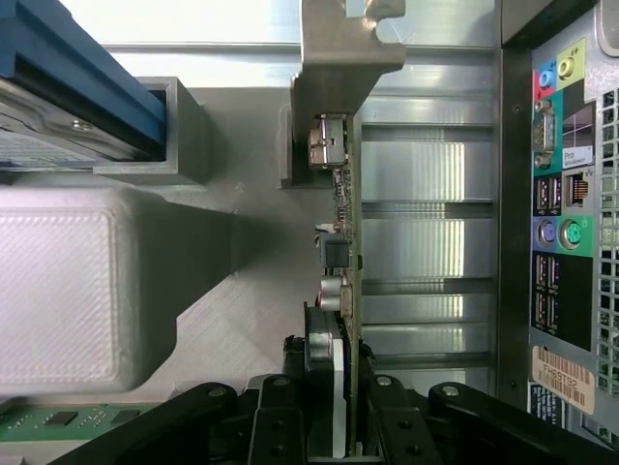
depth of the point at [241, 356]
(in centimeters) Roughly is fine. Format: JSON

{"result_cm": 19}

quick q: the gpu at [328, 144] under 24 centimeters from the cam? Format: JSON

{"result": true}

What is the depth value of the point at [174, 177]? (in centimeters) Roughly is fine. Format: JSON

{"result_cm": 16}

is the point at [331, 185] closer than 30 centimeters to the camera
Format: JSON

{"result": true}

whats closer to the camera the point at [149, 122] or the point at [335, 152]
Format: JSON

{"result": "point at [335, 152]"}

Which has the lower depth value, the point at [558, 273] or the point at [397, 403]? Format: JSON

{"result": "point at [397, 403]"}

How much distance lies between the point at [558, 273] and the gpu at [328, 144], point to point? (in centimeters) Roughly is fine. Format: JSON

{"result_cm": 12}

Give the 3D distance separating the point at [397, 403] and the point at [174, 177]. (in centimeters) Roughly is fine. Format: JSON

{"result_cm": 12}

